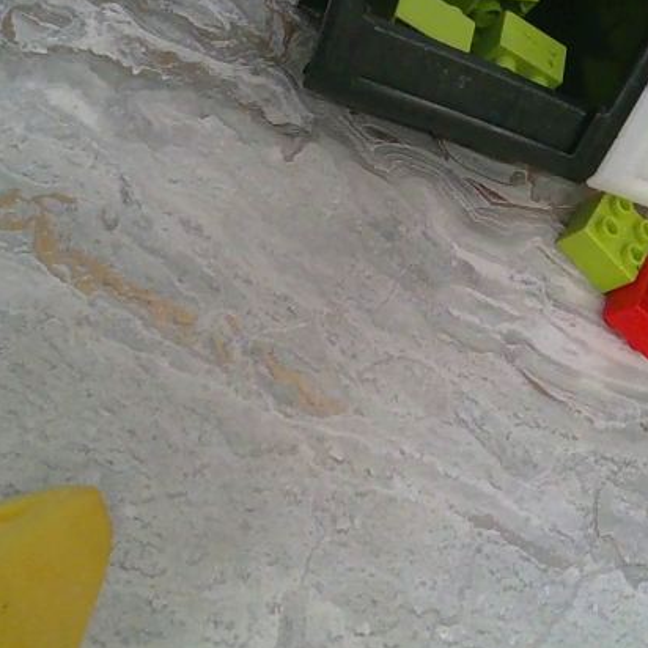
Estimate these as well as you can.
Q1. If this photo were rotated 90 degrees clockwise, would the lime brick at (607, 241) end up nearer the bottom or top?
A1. bottom

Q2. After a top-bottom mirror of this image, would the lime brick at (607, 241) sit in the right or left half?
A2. right

